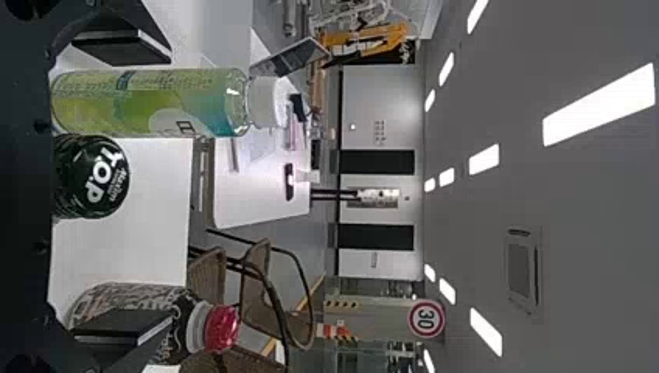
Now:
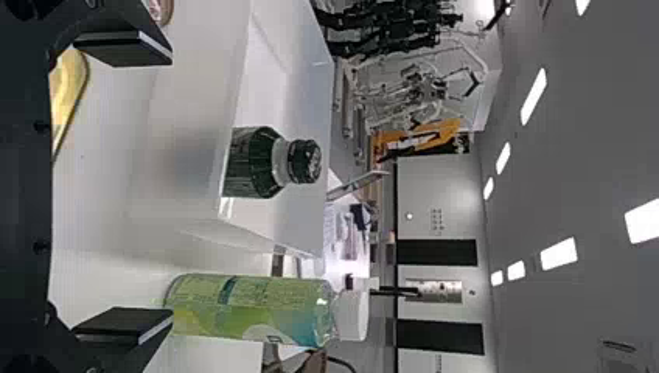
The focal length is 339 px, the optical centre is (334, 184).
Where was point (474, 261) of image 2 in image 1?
[411, 170]
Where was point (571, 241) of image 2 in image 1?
[495, 147]
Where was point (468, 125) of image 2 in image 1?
[416, 31]
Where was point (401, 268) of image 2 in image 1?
[344, 177]
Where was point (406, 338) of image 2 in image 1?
[346, 239]
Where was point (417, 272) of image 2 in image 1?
[358, 181]
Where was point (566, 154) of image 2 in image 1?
[503, 64]
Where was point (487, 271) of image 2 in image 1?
[422, 179]
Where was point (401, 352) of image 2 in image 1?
[342, 251]
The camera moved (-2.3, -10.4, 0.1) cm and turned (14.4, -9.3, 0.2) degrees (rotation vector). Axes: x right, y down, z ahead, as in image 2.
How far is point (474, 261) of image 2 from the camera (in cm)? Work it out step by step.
Same point in image 1: (411, 170)
Lens distortion: small
With the camera's turn undone = (411, 170) rotated by (-14.4, 9.3, -0.2) degrees = (474, 258)
Parallax in y = 258 − 261 = -3 px, too small to triangulate
Estimated depth ≈ 898.8 cm
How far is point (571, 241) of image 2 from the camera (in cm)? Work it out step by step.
Same point in image 1: (495, 147)
Lens distortion: small
With the camera's turn undone = (495, 147) rotated by (-14.4, 9.3, -0.2) degrees = (570, 233)
Parallax in y = 233 − 241 = -8 px, too small to triangulate
Estimated depth ≈ 398.3 cm
